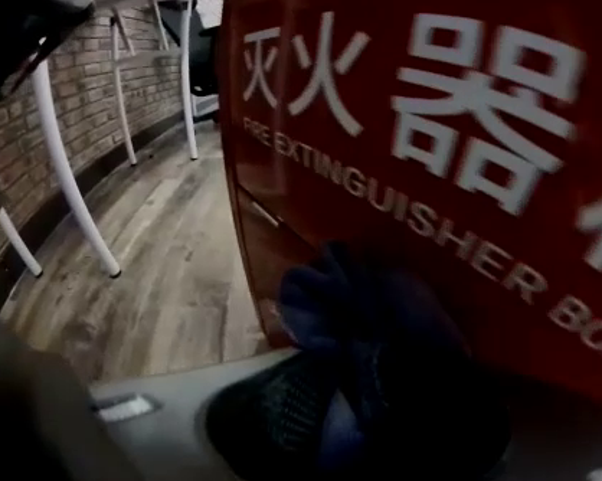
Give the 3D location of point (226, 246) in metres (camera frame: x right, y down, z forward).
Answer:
(-0.207, 0.018, 0.622)

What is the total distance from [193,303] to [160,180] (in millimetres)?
695

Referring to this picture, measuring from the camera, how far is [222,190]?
84.9 cm

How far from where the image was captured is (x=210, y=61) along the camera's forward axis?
3.347 ft

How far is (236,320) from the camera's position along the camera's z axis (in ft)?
1.501

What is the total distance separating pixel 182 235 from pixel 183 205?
0.577 ft

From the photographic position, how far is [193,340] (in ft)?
1.380

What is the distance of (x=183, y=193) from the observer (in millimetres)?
834

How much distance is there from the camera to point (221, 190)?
0.848 meters

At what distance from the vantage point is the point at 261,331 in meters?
0.437

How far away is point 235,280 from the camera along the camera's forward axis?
53.8 centimetres

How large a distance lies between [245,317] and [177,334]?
146mm

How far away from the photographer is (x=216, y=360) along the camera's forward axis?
0.392 metres

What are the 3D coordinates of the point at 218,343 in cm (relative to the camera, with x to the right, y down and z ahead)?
(-17.0, 20.0, 41.8)

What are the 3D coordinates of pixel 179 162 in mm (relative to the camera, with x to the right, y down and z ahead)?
(-629, -384, 1063)
